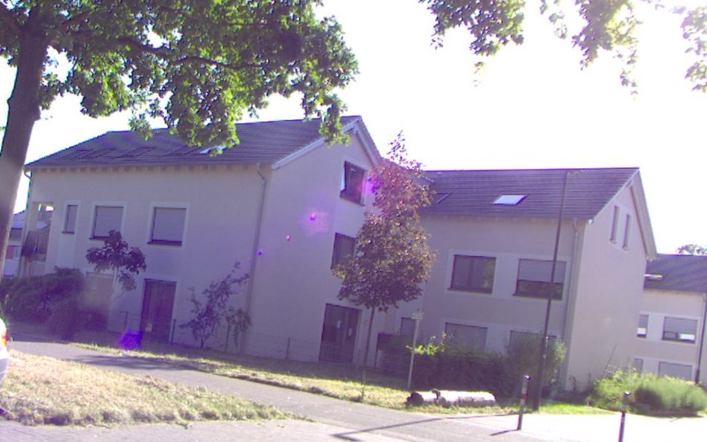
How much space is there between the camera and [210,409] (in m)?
10.7

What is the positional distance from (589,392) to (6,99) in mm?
25561

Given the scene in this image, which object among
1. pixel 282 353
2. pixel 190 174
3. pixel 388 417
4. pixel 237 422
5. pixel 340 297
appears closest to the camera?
pixel 237 422

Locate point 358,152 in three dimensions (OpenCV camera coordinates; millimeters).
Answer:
(79, -2742, 34453)

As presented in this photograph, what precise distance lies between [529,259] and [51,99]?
22729mm

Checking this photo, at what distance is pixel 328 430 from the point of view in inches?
443

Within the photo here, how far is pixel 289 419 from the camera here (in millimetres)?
11808

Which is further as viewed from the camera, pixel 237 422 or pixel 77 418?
pixel 237 422

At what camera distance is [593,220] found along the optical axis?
108 feet

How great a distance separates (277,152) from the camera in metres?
30.6

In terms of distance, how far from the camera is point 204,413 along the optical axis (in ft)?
34.5

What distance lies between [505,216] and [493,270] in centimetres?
513

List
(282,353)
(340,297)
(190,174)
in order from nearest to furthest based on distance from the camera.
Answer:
(282,353) < (340,297) < (190,174)

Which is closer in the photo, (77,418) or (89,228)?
(77,418)

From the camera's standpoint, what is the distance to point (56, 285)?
29.3 meters

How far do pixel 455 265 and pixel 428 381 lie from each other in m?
14.0

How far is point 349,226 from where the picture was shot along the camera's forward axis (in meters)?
34.1

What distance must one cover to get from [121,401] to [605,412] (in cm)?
2103

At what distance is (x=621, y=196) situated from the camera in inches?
1462

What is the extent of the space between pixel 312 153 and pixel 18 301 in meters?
13.0

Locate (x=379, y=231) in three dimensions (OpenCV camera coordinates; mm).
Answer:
(816, 363, 28951)

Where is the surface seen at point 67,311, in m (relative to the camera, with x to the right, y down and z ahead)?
(-9.33, 2.81, 25.02)

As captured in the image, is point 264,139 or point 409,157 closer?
point 409,157
